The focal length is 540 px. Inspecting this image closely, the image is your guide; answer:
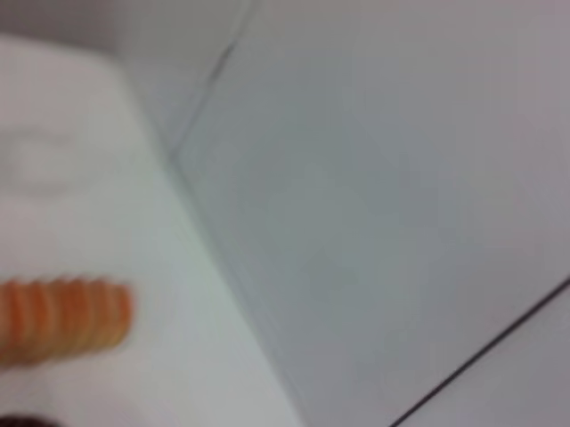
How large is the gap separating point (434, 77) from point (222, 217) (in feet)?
1.146

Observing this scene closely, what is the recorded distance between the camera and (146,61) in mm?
883

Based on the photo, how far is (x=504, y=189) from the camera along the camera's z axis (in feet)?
1.588

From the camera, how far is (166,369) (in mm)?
596

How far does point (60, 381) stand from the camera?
0.526m

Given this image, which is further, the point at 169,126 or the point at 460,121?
the point at 169,126

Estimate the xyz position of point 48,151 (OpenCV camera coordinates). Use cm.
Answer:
(-32.4, -8.4, 72.6)

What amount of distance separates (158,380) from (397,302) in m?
0.267

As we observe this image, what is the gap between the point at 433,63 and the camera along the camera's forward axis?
0.536m

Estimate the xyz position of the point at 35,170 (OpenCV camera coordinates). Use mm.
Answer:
(-324, -56, 691)

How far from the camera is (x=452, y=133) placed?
0.519 m

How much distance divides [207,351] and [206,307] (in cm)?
6.5

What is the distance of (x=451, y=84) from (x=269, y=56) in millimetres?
263

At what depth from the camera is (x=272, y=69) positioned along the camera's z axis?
0.689 meters

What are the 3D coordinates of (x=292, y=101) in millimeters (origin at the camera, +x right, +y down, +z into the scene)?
(2, -139, 665)

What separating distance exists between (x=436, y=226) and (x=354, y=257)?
10.4cm

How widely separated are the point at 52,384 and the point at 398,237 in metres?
0.368

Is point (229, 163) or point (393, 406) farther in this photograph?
point (229, 163)

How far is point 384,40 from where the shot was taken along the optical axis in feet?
1.890

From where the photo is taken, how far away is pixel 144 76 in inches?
34.89
